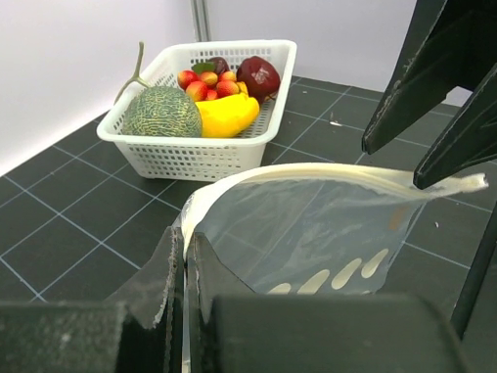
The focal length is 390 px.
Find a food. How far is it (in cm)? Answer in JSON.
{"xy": [262, 79], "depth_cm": 68.4}
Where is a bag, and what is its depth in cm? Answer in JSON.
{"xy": [294, 228], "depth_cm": 20.1}
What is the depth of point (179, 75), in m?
0.667
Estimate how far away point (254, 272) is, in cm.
20.8
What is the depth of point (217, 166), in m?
0.550
